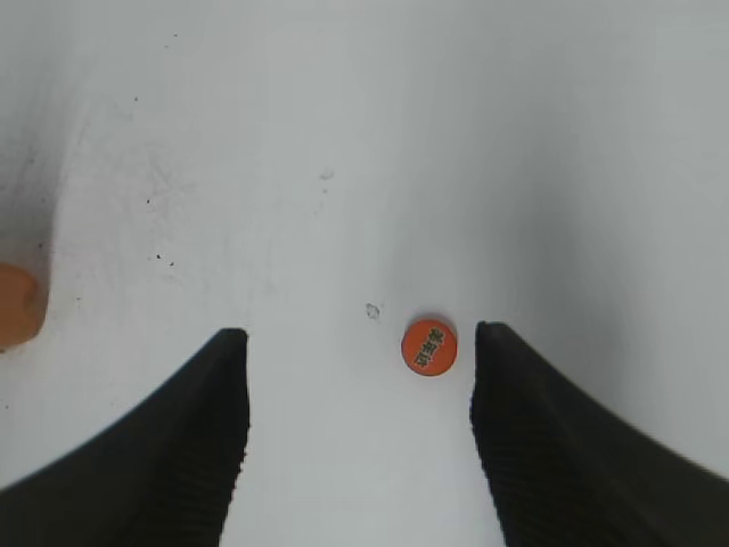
cap pixel = (428,345)
pixel (105,188) camera range (cm) = 33.9
pixel (383,132) distance to camera (cm) = 31.7
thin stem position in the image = no thin stem in this image
